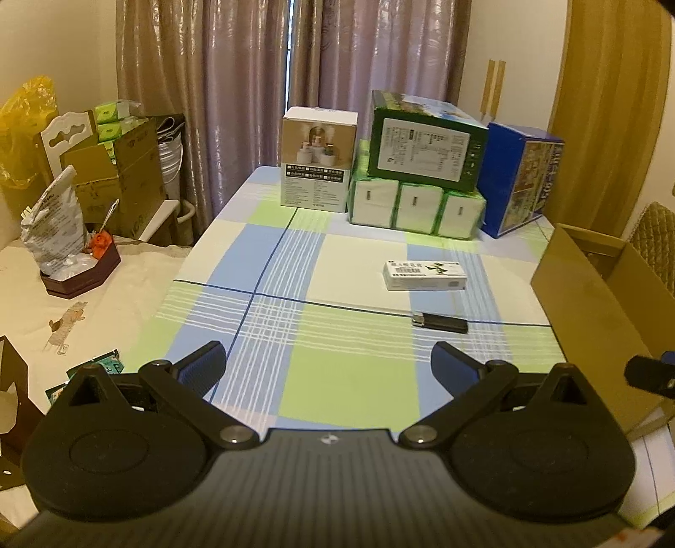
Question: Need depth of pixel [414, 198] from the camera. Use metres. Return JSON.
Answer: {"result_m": 0.540}

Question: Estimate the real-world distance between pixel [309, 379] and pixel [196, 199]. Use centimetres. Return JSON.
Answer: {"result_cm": 155.8}

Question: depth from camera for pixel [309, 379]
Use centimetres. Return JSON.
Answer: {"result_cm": 32.9}

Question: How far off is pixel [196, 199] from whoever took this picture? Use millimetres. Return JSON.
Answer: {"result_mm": 1618}

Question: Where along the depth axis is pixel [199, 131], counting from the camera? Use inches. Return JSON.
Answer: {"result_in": 55.0}

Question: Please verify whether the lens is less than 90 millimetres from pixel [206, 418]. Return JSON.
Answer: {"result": true}

